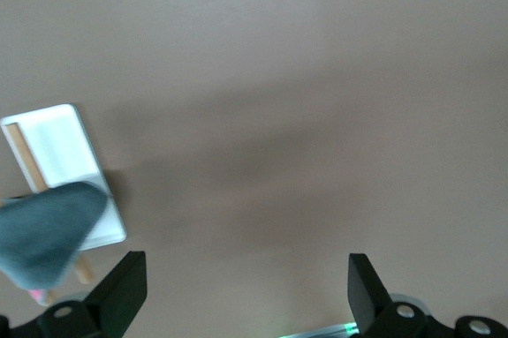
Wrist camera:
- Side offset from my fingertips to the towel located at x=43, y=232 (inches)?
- 10.8 in left
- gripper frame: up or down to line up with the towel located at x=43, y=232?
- down
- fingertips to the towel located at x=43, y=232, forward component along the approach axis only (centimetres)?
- 25.0 cm
